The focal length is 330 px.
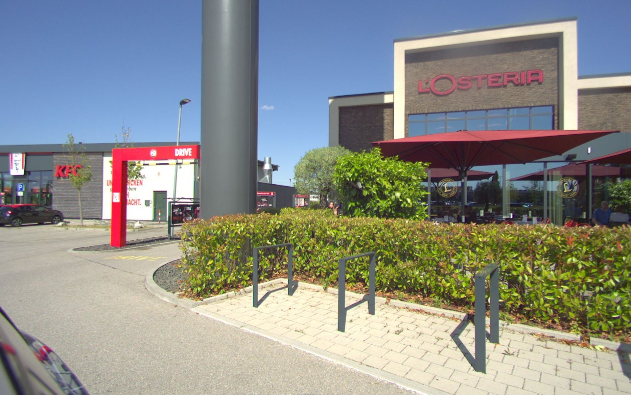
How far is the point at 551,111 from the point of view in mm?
15400

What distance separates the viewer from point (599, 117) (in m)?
14.6

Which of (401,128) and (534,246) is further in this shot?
(401,128)

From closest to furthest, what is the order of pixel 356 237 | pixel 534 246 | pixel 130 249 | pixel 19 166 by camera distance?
pixel 534 246
pixel 356 237
pixel 130 249
pixel 19 166

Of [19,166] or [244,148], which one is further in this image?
[19,166]

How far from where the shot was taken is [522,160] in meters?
10.1

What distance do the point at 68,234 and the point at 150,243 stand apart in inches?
329

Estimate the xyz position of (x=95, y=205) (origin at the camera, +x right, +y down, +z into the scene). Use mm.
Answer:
(-17546, 723, 26712)

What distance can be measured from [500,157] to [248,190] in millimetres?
7891

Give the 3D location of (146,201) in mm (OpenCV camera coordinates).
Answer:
(-12637, 388, 25219)

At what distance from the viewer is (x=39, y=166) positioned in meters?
28.8

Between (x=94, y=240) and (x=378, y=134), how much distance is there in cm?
1428

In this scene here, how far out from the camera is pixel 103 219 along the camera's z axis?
26511 mm

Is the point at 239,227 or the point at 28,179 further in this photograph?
the point at 28,179

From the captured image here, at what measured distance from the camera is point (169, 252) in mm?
9959

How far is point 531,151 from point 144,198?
25.1m

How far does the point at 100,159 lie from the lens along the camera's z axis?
87.4 ft

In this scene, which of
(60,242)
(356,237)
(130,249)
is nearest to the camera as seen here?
(356,237)

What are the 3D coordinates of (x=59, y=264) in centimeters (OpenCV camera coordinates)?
(-647, 169, 845)

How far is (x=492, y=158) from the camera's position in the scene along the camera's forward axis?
10.1 meters

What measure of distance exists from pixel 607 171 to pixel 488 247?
42.9ft

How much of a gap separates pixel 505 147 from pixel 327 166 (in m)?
5.07

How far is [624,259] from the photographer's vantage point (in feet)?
10.9
